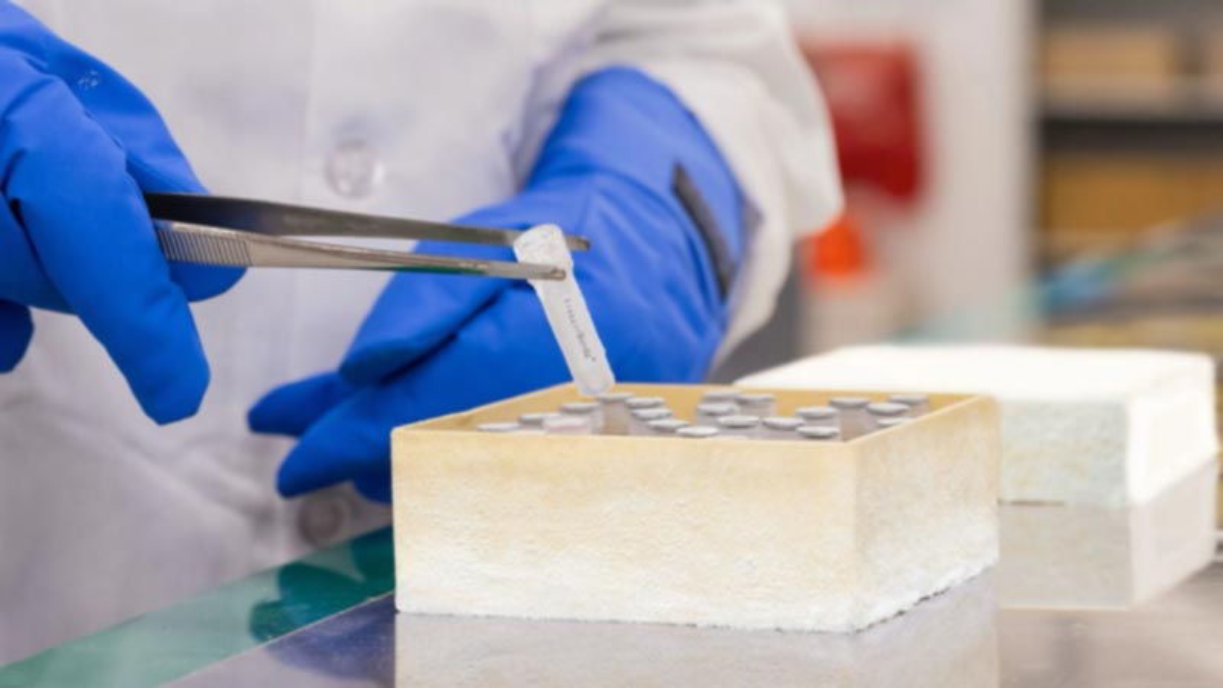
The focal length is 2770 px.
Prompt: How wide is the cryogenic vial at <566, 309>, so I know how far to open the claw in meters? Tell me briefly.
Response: 0.011 m

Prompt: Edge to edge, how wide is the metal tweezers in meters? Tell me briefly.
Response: The metal tweezers: about 0.013 m.

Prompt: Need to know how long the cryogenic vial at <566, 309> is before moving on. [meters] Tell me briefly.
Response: 0.048 m, roughly.

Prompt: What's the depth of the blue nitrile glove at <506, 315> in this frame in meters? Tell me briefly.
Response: 0.810 m from the camera.

